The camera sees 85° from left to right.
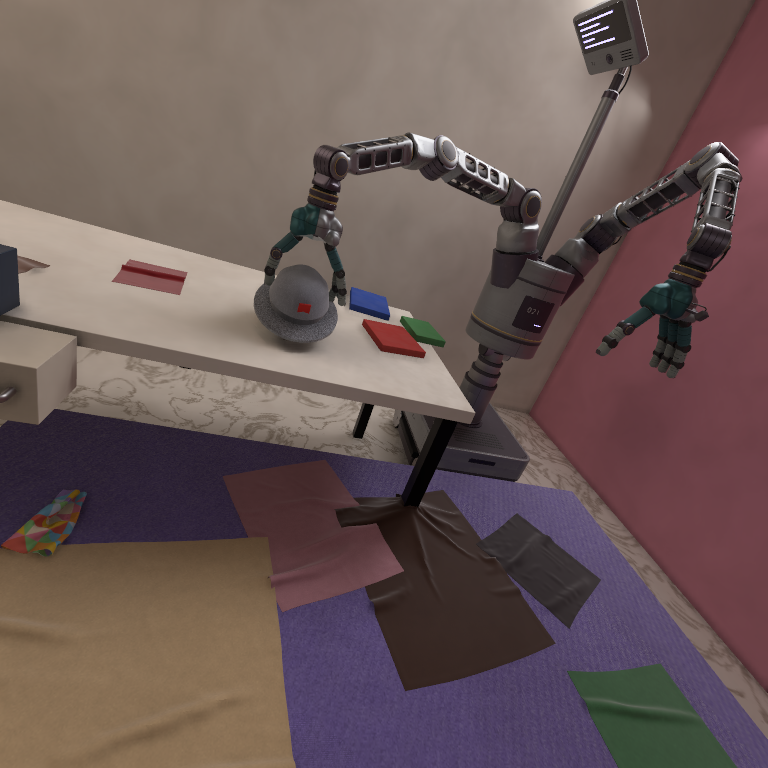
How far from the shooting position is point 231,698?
80.3 cm

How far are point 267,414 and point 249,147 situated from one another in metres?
1.38

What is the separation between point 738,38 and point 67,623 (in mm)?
3725

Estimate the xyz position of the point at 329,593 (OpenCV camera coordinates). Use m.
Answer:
(-0.140, 0.537, 1.072)

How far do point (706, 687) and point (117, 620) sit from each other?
1552 millimetres

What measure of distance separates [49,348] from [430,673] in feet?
3.58

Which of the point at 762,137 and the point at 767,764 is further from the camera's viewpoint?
the point at 762,137

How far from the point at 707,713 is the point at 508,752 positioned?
2.151 feet

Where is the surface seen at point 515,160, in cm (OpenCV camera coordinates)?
(75.1, -127.6, 238.7)

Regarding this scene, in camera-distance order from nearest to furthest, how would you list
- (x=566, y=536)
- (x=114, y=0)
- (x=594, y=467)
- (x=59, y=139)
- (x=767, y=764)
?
(x=767, y=764) → (x=566, y=536) → (x=114, y=0) → (x=59, y=139) → (x=594, y=467)

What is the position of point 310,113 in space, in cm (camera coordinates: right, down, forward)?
(-37.4, -137.5, 212.5)

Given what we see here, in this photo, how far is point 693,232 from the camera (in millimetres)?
1124

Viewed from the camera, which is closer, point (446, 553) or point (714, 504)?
point (446, 553)

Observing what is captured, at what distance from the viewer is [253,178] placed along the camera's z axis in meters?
2.22

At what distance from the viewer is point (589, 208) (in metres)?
2.59

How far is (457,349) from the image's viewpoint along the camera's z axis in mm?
2911

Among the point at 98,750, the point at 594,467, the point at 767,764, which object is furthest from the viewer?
the point at 594,467

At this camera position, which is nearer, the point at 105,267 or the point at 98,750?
the point at 98,750

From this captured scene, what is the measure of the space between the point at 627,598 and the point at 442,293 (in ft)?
6.19

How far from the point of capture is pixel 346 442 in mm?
2155

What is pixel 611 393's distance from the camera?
2565 millimetres

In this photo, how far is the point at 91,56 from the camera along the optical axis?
6.205ft

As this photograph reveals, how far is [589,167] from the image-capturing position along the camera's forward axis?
247.0cm
